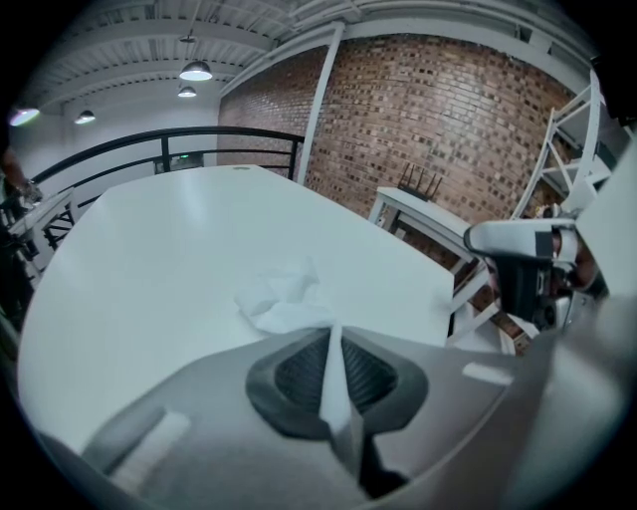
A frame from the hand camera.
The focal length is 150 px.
Tell me the distance from the camera to the small white side table near [417, 210]. Reply in plain English. -> In this image, the depth of the small white side table near [417, 210] is roughly 0.664 meters.
What's the distance between the spot at pixel [243, 271] and the small white side table near [417, 210]? Reply in plain English. -> Going straight from the spot at pixel [243, 271] to the small white side table near [417, 210] covers 0.796 meters.
which of the spot at pixel [353, 248] and the spot at pixel [324, 192] does the camera see from farther away
Reply in plain English. -> Of the spot at pixel [353, 248] and the spot at pixel [324, 192], the more distant from the viewpoint is the spot at pixel [324, 192].
Please tell me the depth of the spot at pixel [205, 331] as seen from the camera. Reply in plain English. -> Looking through the camera, the spot at pixel [205, 331] is about 0.088 meters away.
